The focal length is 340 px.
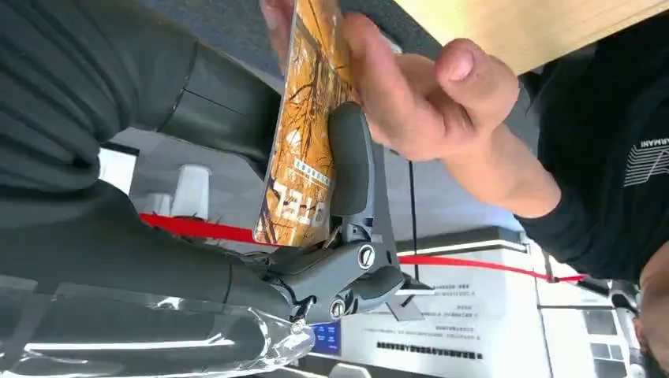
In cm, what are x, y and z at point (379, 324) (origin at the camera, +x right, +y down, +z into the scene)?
(73.2, 216.9, 555.4)

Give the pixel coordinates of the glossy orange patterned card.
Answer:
[304, 134]

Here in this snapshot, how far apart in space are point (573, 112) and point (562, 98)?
0.046 m

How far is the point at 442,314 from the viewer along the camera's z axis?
5.005 meters

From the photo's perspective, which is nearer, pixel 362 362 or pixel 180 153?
pixel 180 153

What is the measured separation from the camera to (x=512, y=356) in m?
4.232

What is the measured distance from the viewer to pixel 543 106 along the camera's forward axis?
73.9 cm

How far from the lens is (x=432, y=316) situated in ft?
16.728

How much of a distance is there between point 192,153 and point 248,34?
1323mm

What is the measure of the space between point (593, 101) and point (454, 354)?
4.945 metres

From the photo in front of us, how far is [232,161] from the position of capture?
2617 mm

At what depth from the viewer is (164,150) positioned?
2.435 m

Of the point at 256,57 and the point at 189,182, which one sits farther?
the point at 189,182

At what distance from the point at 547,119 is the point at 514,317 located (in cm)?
454.8

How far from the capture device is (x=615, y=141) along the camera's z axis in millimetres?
597

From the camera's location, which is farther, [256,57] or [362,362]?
[362,362]

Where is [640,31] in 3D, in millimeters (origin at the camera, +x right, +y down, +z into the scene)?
(533, -281, 592)

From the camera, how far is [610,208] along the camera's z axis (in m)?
0.593
